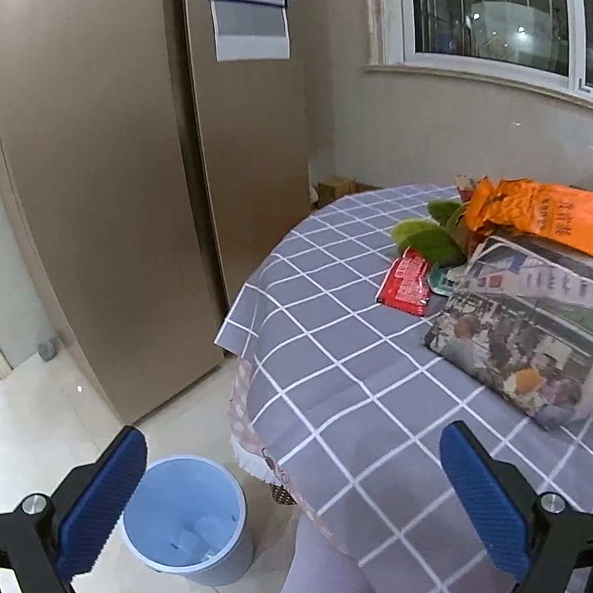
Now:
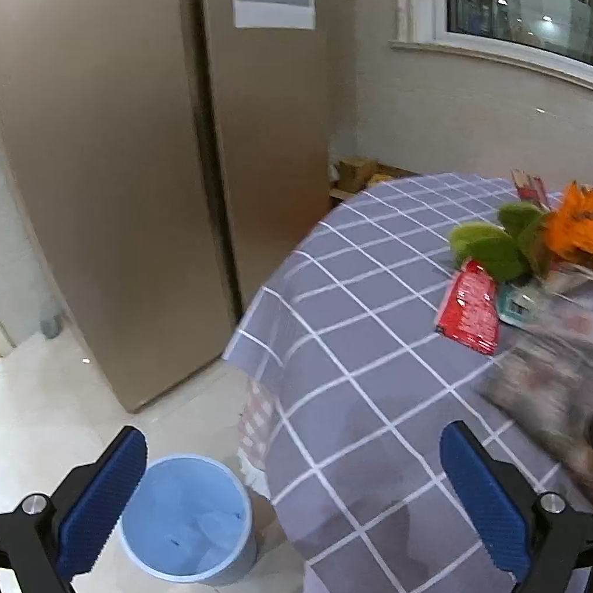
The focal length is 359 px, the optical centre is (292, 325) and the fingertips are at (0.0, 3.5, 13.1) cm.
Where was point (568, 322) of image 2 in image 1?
[483, 280]
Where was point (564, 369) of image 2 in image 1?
[482, 316]
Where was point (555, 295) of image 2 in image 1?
[473, 262]
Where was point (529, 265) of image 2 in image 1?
[460, 249]
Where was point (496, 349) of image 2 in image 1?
[428, 312]
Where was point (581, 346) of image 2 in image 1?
[496, 297]
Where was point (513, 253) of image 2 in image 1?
[445, 240]
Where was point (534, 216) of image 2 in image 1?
[456, 207]
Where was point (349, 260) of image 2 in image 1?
[312, 257]
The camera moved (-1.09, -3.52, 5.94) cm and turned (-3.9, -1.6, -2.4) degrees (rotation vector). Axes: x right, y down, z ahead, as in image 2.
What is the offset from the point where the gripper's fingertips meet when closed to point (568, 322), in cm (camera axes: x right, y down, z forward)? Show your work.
Match in image 1: (483, 280)
Lens distortion: too large to triangulate
Depth ≈ 13.8 cm
Right of the camera ≈ 13.6 cm
Down from the camera ≈ -0.1 cm
Offset = (right, down, depth) - fingertips = (13.6, -0.1, 13.8) - (0.0, 3.5, 13.1) = (13.6, -3.6, 0.7) cm
Is that point where the fingertips would close? no
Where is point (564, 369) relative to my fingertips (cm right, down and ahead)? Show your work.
Match in image 1: (482, 316)
Lens distortion: too large to triangulate
Depth ≈ 13.3 cm
Right of the camera ≈ 12.9 cm
Down from the camera ≈ 2.1 cm
Offset = (right, down, depth) - fingertips = (12.9, 2.1, 13.3) - (0.0, 3.5, 13.1) = (12.9, -1.4, 0.2) cm
Is that point where the fingertips would close? no
